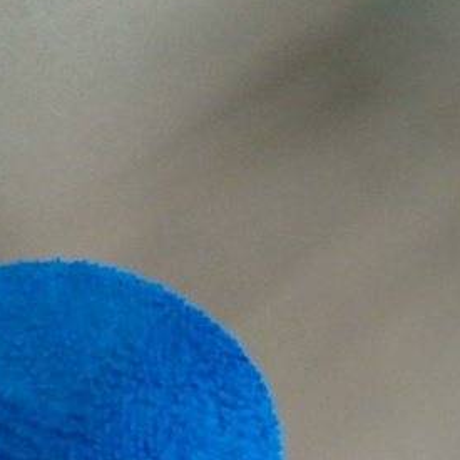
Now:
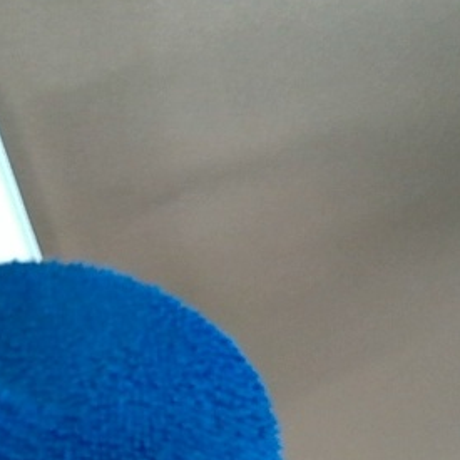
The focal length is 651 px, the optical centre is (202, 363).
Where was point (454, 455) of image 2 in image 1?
[278, 351]
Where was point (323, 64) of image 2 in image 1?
[77, 74]
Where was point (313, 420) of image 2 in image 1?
hidden
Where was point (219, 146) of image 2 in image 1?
[15, 151]
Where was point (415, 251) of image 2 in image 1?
[194, 198]
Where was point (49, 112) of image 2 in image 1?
out of view
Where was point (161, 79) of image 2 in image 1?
out of view
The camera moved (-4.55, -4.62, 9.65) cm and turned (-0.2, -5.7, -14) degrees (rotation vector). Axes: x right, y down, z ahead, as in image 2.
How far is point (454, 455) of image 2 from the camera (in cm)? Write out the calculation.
In image 1: (278, 351)
Lens distortion: small
Without the rotation = (278, 351) rotated by (0.2, 5.7, 14) degrees = (345, 376)
Parallax in x = 345 - 454 = -109 px
Pixels from centre = 345 - 202 = 143 px
Depth = (focal length · move right - pixels from centre · move ahead) / parallax = (651 · (-4.55) - 143 · 9.65) / (-109) = (-2962.05 - 1379.95) / (-109) = -4342 / (-109) = 39.8 cm
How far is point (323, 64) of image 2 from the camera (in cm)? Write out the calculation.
In image 1: (77, 74)
Lens distortion: small
Without the rotation = (77, 74) rotated by (0.2, 5.7, 14) degrees = (215, 60)
Parallax in x = 215 - 323 = -108 px
Pixels from centre = 215 - 202 = 13 px
Depth = (focal length · move right - pixels from centre · move ahead) / parallax = (651 · (-4.55) - 13 · 9.65) / (-108) = (-2962.05 - 125.45) / (-108) = -3087.5 / (-108) = 28.6 cm
